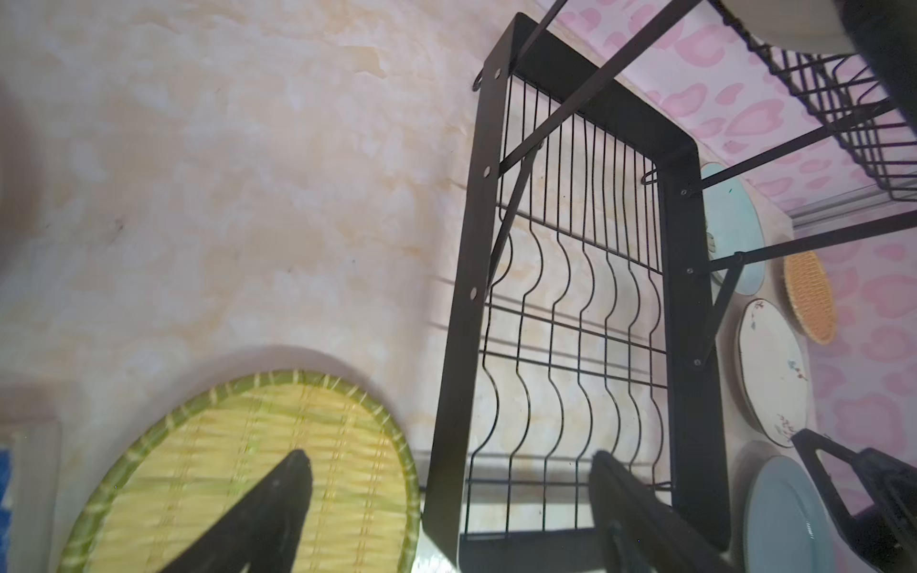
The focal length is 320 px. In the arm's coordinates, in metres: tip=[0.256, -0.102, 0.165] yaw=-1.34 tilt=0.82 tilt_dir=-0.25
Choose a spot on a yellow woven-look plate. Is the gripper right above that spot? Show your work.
Yellow woven-look plate: pixel (211, 448)
Spot straight below the gripper: (349, 414)
Offset right in the picture ≈ -0.076 m
Offset up in the picture ≈ -0.014 m
Picture right, in the arm's axes = (cos(yaw), sin(yaw)) = (cos(-1.34), sin(-1.34)) = (0.229, -0.973)
Picture up, in the arm's axes = (-sin(yaw), cos(yaw)) = (0.973, 0.229)
Move = offset right × picture right + offset up × picture up = -0.076 × (0.229, -0.973) + (-0.014) × (0.973, 0.229) = (-0.031, 0.071) m
Goal = tip + move = (0.256, -0.102) + (-0.031, 0.071) = (0.225, -0.031) m
Distance to move = √((-0.031)² + 0.071²) = 0.077 m
Lined up (within 0.02 m)? 0.077 ≥ 0.02, so no
